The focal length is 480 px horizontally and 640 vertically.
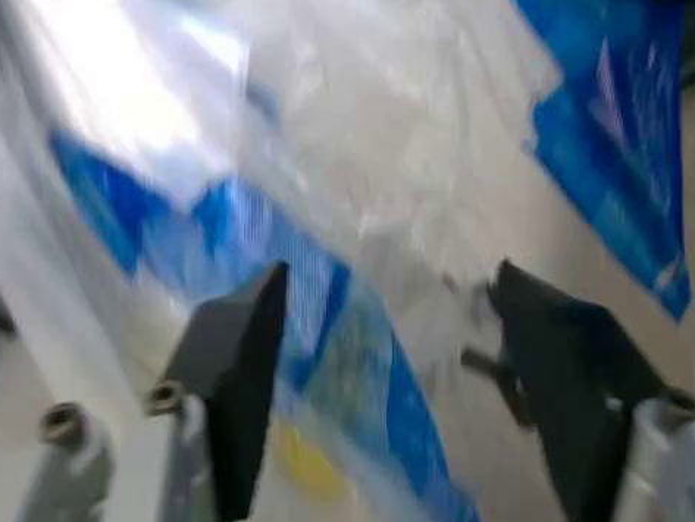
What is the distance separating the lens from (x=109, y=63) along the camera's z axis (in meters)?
0.205

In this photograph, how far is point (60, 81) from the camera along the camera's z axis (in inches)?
8.06

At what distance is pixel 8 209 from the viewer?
214 mm

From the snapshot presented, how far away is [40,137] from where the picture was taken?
0.213 m

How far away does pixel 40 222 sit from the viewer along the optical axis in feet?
0.713

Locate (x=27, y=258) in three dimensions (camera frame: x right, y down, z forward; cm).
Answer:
(-14.6, -0.1, 21.9)

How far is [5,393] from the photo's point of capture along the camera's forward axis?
22.8 cm

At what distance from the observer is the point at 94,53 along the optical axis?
0.204 m

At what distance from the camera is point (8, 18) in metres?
0.200

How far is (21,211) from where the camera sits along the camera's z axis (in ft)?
0.706
